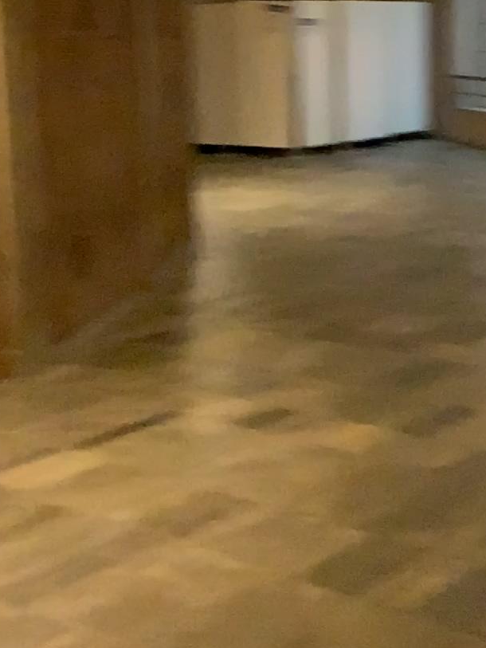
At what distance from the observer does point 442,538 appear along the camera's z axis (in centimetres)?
393

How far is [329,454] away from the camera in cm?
469

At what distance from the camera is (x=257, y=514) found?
4.16 m

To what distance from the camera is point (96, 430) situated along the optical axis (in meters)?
5.00
